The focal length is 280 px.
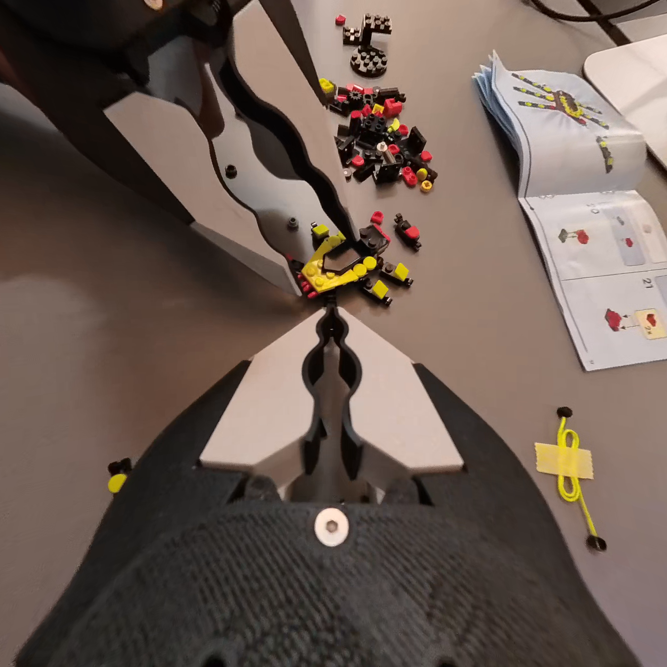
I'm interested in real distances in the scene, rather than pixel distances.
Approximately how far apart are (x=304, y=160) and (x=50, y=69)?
0.086m

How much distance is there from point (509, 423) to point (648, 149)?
28.1 cm

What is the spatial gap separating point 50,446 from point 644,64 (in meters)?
0.559

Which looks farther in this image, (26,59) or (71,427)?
(71,427)

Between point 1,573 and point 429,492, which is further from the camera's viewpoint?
point 1,573

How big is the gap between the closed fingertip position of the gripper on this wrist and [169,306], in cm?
10.1

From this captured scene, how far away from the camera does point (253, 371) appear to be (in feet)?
0.298

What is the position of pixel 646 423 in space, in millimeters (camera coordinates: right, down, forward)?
(195, 56, 174)

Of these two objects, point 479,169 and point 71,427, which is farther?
point 479,169

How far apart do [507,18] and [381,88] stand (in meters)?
0.172

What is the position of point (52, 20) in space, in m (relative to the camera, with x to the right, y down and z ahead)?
(-0.081, -0.090, 0.080)

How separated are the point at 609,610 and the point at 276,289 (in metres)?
0.251

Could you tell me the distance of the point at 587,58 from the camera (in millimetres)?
263

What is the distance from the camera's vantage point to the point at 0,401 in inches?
5.79

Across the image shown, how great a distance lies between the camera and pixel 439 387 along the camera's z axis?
85 millimetres

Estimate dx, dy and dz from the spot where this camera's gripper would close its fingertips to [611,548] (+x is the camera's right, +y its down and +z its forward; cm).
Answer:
(15.2, 13.2, 0.0)

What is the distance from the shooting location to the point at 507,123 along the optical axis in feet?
0.714

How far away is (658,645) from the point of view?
14.2 cm

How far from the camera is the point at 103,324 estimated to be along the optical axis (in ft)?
0.534

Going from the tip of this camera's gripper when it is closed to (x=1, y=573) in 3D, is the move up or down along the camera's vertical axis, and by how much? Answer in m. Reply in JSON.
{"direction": "down", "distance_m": 0.124}

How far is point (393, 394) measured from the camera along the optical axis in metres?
0.082

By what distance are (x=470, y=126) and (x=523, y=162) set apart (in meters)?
0.058

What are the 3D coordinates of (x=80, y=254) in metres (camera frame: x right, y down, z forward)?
(-0.156, -0.049, 0.173)

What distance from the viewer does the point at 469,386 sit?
17.2cm

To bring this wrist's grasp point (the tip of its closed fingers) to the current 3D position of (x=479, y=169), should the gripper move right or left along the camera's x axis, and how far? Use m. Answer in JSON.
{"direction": "right", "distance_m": 0.115}

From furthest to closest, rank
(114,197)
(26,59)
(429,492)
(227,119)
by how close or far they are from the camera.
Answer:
(227,119) → (114,197) → (26,59) → (429,492)

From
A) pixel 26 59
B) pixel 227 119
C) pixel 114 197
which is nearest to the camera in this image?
pixel 26 59
